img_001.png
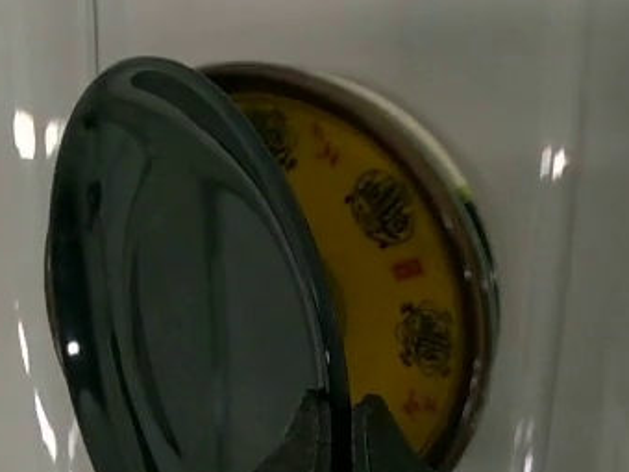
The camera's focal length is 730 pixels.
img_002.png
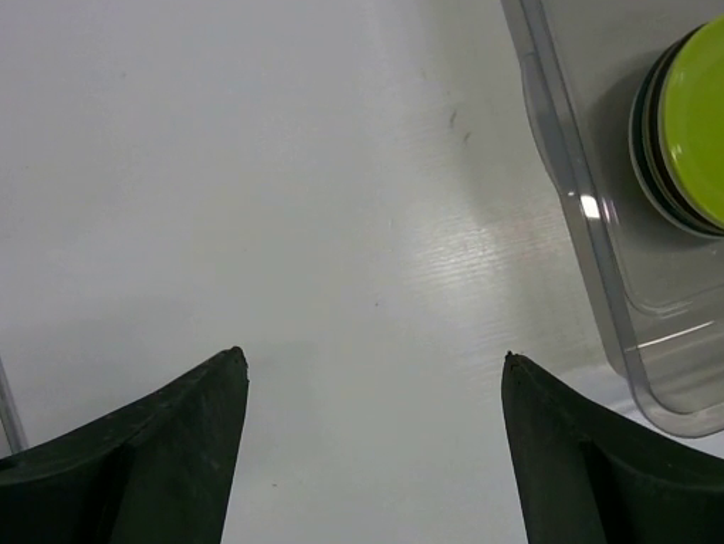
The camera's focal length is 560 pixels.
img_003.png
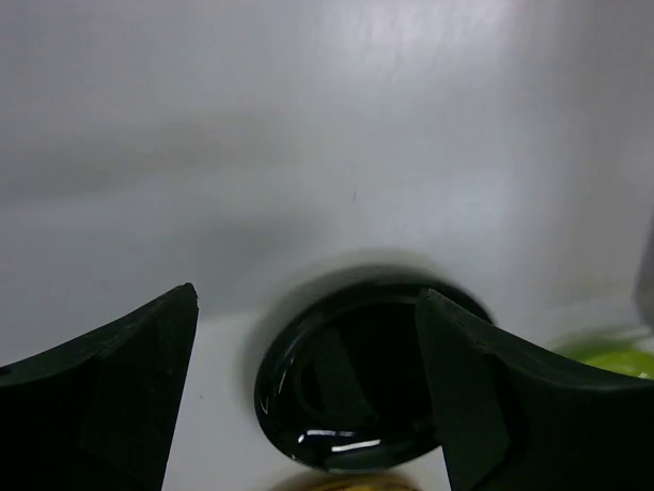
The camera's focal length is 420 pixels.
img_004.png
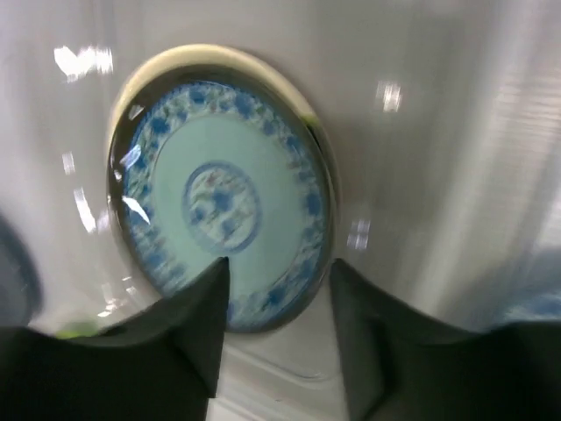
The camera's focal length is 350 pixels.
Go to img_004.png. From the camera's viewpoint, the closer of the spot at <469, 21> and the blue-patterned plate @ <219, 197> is the spot at <469, 21>.
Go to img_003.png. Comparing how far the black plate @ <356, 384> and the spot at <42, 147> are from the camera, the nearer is the spot at <42, 147>.
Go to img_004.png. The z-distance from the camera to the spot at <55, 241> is thirty-one centimetres.
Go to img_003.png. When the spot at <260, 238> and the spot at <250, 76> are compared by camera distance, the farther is the spot at <260, 238>.
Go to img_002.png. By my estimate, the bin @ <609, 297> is forty-two centimetres from the camera.
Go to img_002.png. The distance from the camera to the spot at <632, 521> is six centimetres.
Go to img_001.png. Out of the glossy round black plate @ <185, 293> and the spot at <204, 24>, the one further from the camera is the spot at <204, 24>.
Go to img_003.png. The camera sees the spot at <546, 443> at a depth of six centimetres.
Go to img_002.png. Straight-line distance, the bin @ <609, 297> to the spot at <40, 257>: forty-one centimetres.
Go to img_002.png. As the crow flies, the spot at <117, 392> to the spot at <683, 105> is forty-three centimetres.
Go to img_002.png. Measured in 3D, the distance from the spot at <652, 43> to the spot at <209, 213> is thirty-six centimetres.
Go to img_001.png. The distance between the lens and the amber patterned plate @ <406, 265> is twenty-one centimetres.
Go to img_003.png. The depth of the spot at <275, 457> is twenty-eight centimetres.
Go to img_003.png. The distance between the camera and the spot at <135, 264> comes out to twenty centimetres.
